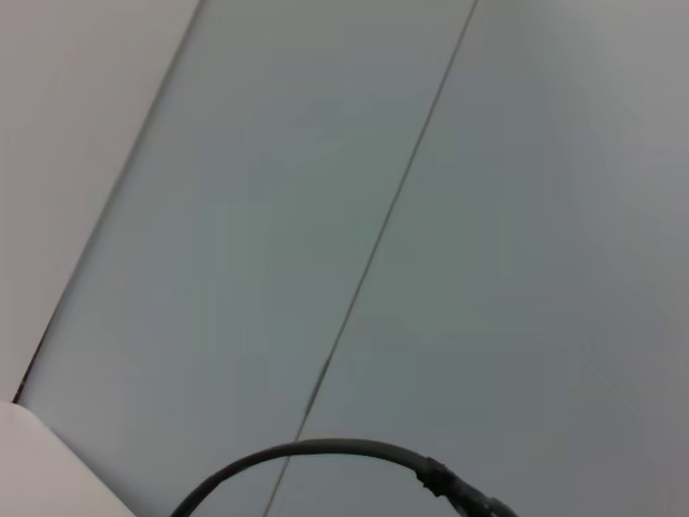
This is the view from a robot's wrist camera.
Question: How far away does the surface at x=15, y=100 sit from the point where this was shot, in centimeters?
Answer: 73.6 cm.

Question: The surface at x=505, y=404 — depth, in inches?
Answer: 19.1 in.

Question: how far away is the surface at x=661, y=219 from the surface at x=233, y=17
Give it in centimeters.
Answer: 51.8 cm.

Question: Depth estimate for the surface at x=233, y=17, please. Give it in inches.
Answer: 30.9 in.

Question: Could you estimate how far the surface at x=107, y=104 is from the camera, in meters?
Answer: 0.796 m.

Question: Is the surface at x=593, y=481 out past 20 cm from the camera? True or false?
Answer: True.

